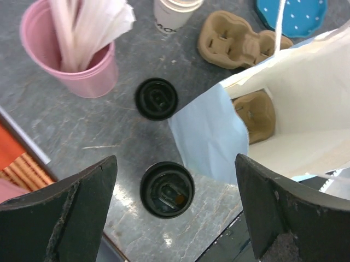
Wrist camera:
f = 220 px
- nearer the camera, the brown moulded-pulp cup carrier at pixel <257, 114> or point <305, 94>: point <305, 94>
- nearer the camera, point <309, 213> or point <169, 74>: point <309, 213>
- nearer the camera, point <85, 112> or point <229, 156>: point <229, 156>
- nearer the camera, point <216, 184> or point <291, 234>: point <291, 234>
- Euclidean distance the brown moulded-pulp cup carrier at pixel <257, 114> to point <291, 234> (inches): 17
